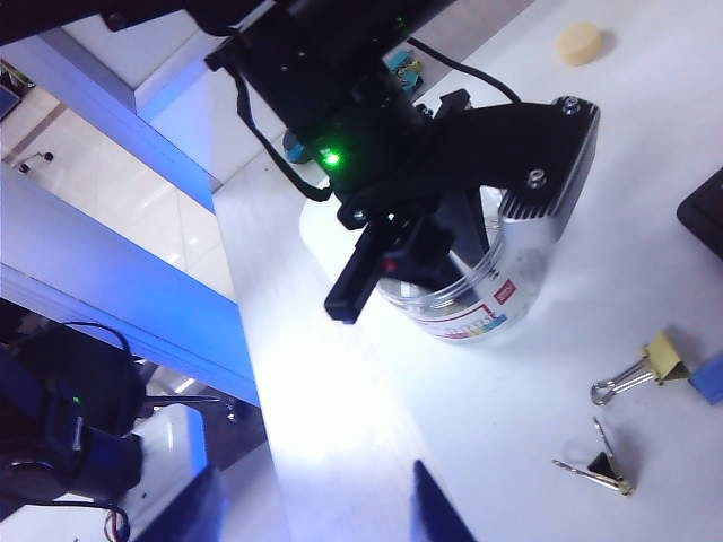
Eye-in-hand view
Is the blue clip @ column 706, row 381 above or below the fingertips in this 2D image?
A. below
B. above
B.
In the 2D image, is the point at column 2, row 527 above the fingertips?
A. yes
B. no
B.
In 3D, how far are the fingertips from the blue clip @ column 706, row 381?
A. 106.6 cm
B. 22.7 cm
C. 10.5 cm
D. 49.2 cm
B.
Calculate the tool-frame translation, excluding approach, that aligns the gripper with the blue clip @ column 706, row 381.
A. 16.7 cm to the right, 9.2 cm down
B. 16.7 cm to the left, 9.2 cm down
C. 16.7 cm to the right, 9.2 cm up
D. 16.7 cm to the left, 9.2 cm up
A.
